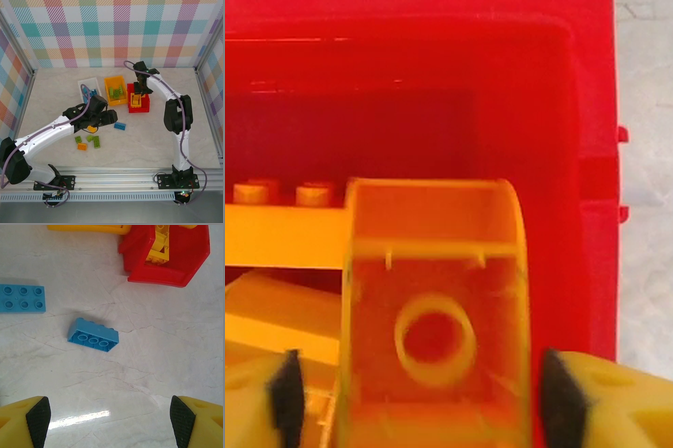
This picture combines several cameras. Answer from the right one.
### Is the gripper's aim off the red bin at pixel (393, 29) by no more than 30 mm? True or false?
False.

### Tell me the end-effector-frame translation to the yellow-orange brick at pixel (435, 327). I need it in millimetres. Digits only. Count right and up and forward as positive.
(3, 0, 13)

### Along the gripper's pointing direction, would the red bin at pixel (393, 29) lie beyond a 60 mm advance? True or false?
False.

